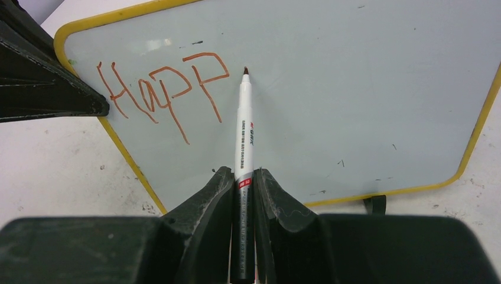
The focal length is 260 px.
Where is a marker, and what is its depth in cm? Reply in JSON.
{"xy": [242, 233], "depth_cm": 10.8}
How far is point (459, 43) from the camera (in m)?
0.165
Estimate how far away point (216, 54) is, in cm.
16.7
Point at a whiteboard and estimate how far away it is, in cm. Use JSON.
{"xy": [373, 72], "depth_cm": 17.6}
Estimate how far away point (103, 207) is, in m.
0.329
